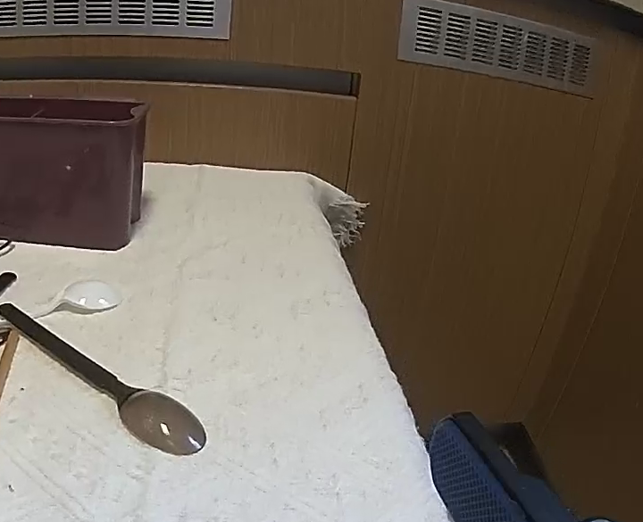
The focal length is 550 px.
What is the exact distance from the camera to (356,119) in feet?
2.07

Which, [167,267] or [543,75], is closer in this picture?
[167,267]

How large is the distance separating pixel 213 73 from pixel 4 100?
248 millimetres

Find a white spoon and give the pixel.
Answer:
[89,295]

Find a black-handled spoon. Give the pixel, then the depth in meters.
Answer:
[105,378], 0.273 meters

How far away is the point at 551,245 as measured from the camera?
760mm

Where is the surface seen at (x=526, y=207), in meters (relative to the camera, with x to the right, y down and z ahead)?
(0.288, -0.072, 0.725)

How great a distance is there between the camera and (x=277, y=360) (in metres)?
0.32

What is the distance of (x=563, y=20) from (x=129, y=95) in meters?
0.55

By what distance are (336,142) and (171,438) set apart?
1.512 feet

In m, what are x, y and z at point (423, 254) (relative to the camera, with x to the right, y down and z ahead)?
(0.138, -0.008, 0.731)

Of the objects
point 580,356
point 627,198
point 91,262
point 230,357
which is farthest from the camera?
point 580,356

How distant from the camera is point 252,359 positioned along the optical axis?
32.0cm

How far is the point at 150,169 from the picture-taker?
587 mm

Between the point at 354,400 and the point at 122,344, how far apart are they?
0.457 feet

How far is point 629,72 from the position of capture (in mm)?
659

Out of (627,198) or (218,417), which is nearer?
(218,417)

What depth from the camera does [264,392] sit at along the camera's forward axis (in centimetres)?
29.6

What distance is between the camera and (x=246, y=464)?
24.6 cm
